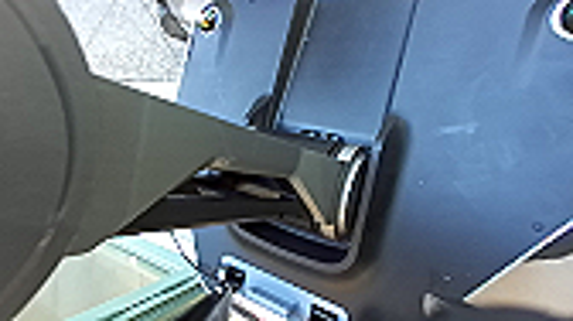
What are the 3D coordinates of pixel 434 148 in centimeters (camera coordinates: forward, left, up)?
(38.9, -18.7, 1.6)

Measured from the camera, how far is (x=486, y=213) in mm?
360

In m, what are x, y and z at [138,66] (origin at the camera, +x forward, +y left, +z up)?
(1.057, 0.505, 0.323)

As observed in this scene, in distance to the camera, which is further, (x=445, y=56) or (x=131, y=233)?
(x=445, y=56)

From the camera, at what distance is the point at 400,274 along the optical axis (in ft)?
1.277

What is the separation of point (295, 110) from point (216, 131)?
346 millimetres

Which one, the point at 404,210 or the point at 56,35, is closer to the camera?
the point at 56,35

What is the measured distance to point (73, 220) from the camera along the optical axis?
105 millimetres

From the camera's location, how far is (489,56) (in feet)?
1.229

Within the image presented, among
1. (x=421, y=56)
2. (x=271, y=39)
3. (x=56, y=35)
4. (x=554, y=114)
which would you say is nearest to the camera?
(x=56, y=35)

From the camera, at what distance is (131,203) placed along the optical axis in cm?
14.7

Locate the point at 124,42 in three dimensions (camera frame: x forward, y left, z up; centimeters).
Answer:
(110.2, 57.6, 42.3)

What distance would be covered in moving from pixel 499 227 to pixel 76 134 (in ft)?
1.344

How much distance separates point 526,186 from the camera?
0.346 meters

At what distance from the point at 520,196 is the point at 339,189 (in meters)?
0.204

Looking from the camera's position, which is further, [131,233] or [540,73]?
[540,73]

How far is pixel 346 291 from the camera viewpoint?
0.413m

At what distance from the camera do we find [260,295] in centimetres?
46.2

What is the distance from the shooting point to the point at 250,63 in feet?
1.803

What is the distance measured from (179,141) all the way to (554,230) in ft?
1.281

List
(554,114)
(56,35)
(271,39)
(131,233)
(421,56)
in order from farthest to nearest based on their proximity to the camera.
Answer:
(271,39)
(421,56)
(554,114)
(131,233)
(56,35)

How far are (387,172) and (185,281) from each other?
67.7cm

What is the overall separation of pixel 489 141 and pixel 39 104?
417mm
